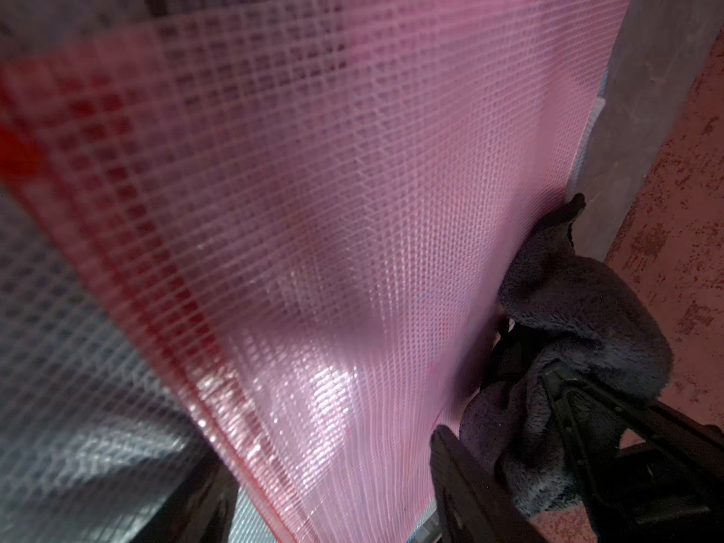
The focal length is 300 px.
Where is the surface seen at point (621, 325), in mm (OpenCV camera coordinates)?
(129, 25, 164)

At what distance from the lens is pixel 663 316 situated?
0.459 m

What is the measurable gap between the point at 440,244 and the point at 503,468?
151 mm

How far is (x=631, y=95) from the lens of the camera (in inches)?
9.35

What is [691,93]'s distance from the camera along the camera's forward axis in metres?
0.413

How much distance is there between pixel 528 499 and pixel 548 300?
0.108 meters

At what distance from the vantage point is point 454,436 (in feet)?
0.290

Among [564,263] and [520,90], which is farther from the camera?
[564,263]

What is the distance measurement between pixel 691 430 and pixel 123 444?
0.249 metres

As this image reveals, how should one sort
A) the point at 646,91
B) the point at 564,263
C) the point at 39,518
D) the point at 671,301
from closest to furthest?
the point at 39,518 → the point at 564,263 → the point at 646,91 → the point at 671,301

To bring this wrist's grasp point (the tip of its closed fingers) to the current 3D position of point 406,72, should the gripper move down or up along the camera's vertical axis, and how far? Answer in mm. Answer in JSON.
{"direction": "up", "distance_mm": 94}

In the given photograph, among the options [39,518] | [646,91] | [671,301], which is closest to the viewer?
[39,518]

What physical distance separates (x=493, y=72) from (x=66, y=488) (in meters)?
0.152

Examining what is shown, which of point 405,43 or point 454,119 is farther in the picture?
point 454,119

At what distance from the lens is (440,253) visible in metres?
0.125

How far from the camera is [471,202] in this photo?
0.123m

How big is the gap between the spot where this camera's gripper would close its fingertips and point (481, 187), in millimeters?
102

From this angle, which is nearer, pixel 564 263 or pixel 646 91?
pixel 564 263

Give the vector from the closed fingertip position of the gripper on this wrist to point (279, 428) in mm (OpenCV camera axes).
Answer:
(-20, 0, 7)

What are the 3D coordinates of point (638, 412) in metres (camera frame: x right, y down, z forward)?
(0.139, 0.066, 0.166)

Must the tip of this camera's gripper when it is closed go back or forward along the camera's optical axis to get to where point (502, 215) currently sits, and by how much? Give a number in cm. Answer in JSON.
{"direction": "forward", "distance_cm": 6.2}

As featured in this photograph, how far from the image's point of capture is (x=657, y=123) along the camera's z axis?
0.338m

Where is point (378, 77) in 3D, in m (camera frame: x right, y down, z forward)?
(0.003, -0.041, 0.069)

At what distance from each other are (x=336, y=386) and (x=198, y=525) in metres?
0.060

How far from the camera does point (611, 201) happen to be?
13.19 inches

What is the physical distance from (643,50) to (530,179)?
0.144 m

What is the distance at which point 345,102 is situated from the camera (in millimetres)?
67
